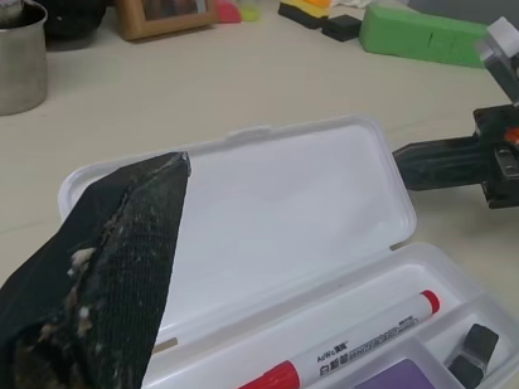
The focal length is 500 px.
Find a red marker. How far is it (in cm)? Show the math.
Pixel: (291, 375)
Opposite edges: (326, 342), (339, 369)
Span in the image = √((339 - 326)² + (369 - 342)²) = 30 px
Real span ≈ 1.4 cm
Distance = focal length · real span / span in the image = 500 · 1.4 / 30 = 23.3 cm
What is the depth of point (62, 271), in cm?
6.1
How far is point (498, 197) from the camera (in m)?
0.322
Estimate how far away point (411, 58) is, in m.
0.689
